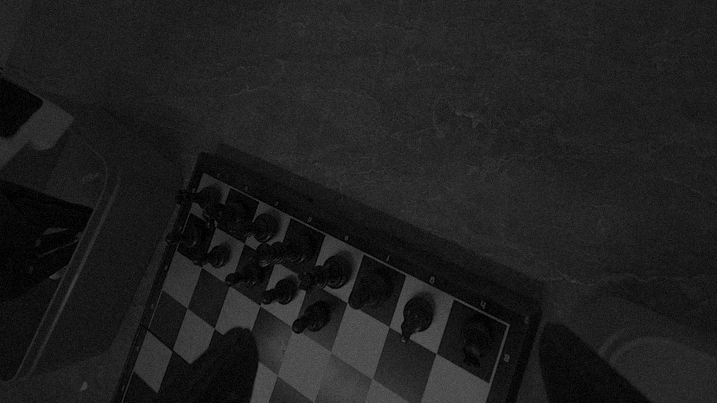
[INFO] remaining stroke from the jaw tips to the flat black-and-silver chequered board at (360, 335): 0.075m
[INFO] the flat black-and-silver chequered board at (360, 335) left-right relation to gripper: left
